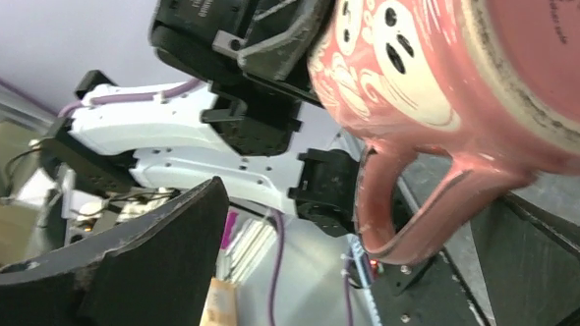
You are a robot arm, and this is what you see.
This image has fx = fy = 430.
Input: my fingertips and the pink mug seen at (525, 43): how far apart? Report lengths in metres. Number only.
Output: 0.08
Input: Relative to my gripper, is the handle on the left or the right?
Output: right
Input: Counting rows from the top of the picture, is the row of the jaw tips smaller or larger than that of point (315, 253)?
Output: smaller
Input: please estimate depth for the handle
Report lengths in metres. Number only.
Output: 0.11
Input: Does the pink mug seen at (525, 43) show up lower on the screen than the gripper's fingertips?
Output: no
